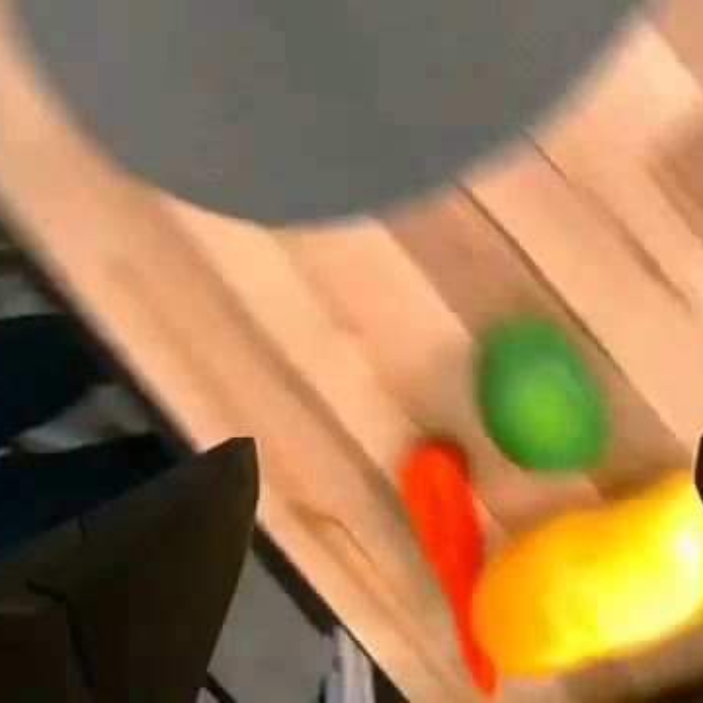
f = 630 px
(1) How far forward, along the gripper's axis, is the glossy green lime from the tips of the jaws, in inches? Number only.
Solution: 5.4
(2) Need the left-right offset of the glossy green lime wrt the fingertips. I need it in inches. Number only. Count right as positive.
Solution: +1.4
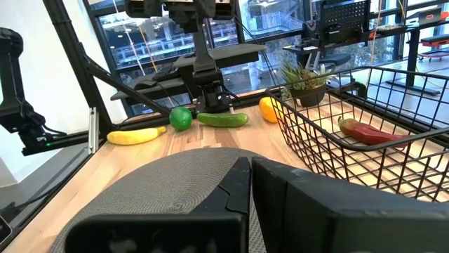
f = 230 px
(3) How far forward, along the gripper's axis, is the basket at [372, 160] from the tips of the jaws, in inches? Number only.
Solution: 9.3
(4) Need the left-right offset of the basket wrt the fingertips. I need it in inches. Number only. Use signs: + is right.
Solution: +9.0
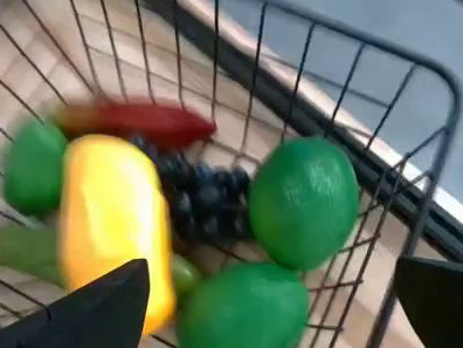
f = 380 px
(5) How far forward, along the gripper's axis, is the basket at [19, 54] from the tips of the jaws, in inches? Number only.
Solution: 10.6
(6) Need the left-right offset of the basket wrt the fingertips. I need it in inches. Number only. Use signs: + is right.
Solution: -8.3
